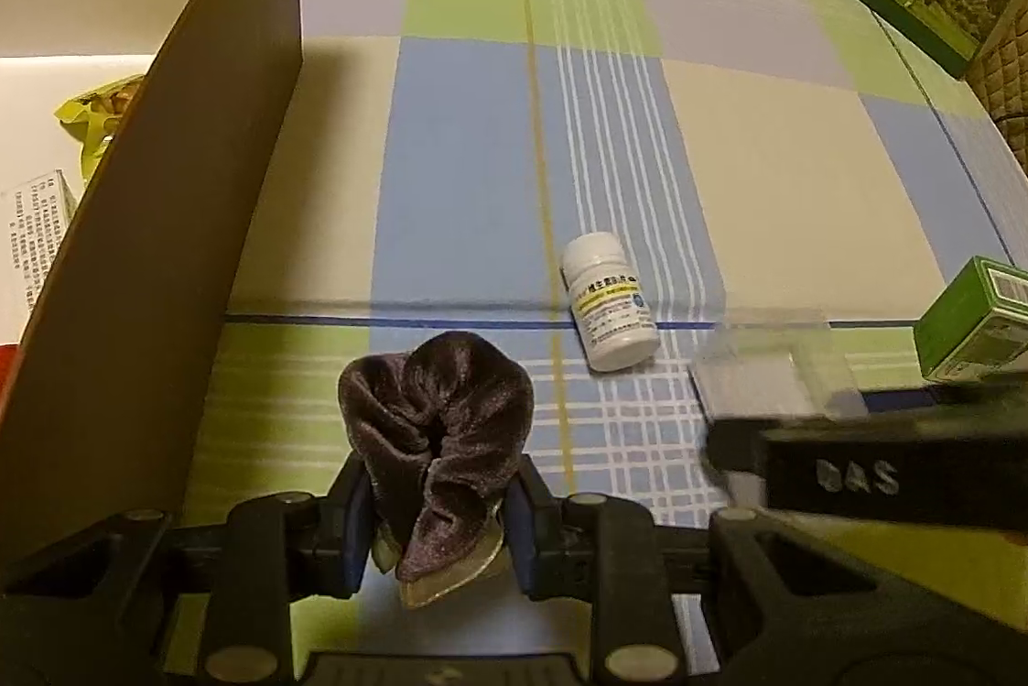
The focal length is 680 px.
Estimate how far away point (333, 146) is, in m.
0.29
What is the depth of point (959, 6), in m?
0.36
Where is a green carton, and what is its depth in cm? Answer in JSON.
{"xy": [1019, 322], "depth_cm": 21.5}
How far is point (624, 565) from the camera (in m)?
0.08
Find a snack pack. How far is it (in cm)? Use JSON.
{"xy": [97, 114], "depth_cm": 26.4}
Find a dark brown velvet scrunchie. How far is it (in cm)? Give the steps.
Location: (437, 427)
Edge pixels: (370, 476), (530, 419)
Apparent size = sqrt((530 - 370)^2 + (476 - 419)^2) = 170 px
Real size ≈ 3.1 cm
Distance from the camera = focal length * real size / apparent size = 680 * 3.1 / 170 = 12.4 cm
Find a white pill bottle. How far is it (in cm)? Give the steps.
Location: (608, 303)
Edge pixels: (587, 234), (629, 368)
Apparent size = sqrt((629 - 587)^2 + (368 - 234)^2) = 140 px
Real size ≈ 5.2 cm
Distance from the camera = focal length * real size / apparent size = 680 * 5.2 / 140 = 25.3 cm
